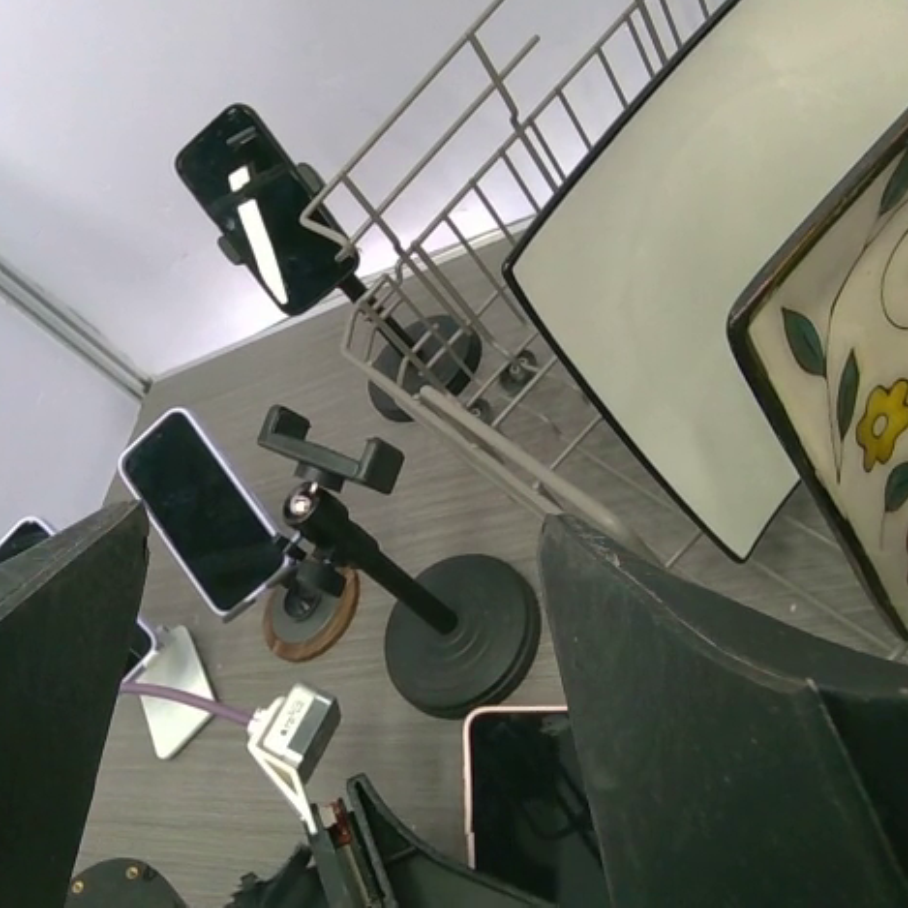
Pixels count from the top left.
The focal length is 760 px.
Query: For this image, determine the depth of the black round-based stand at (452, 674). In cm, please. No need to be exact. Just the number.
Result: 47
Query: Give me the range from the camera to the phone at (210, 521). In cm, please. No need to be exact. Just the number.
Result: 56
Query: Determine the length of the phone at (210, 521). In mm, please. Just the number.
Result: 150
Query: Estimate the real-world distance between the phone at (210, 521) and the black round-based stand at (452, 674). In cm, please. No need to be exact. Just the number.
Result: 20
